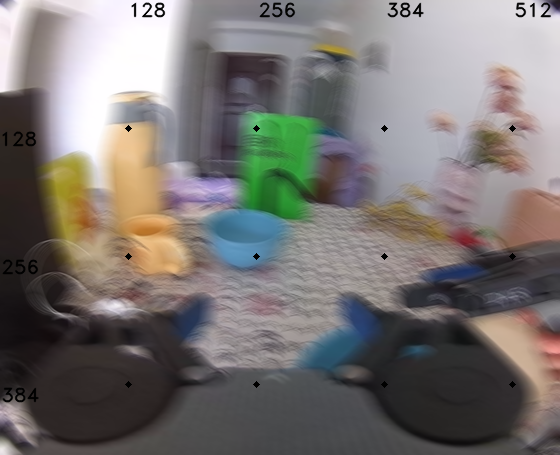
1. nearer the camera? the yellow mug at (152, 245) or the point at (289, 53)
yellow mug at (152, 245)
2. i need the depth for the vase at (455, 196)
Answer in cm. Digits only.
65
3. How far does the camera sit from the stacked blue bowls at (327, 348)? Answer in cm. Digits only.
22
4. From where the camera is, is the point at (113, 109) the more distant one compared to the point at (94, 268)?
Yes.
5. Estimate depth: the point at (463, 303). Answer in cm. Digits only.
13
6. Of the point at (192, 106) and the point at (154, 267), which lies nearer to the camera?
point at (154, 267)
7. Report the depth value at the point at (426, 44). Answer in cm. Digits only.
115
